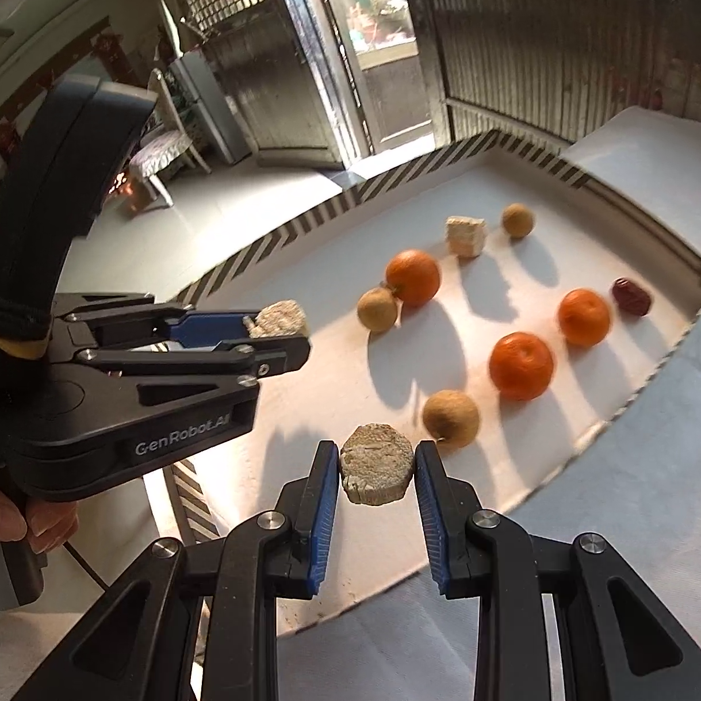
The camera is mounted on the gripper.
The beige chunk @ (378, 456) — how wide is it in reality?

0.024 m

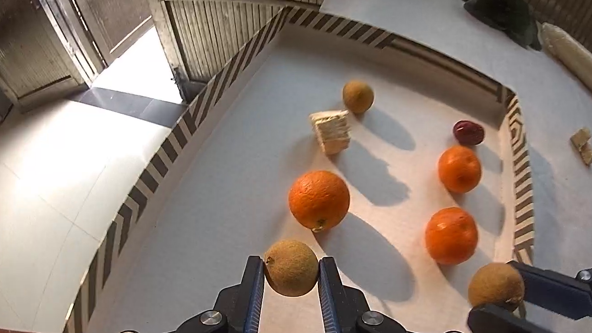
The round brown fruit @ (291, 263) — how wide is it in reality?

0.022 m

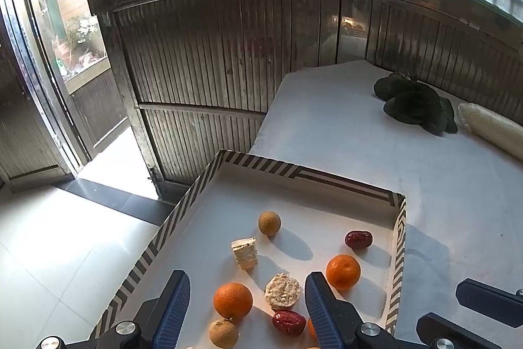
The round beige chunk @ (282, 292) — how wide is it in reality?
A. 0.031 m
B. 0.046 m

A. 0.031 m

